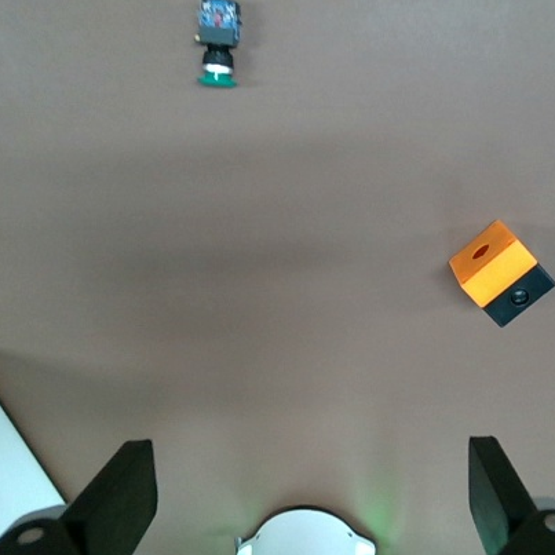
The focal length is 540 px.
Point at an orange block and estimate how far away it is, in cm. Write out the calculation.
Position in the image: (496, 258)
Edge pixels: (463, 287), (519, 240)
Size in the image = √((519 - 463)² + (287 - 240)²) = 73 px
Actual size ≈ 7.1 cm
Distance from the camera = focal length · actual size / size in the image = 540 · 7.1 / 73 = 52.5 cm
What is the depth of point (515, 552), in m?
0.097
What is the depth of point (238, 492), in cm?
70.8
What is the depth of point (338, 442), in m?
0.680
